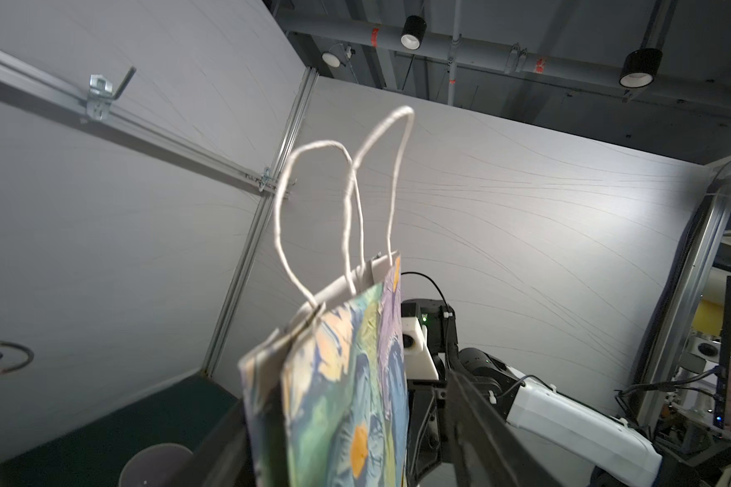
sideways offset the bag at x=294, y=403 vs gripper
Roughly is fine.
Left 17 millimeters
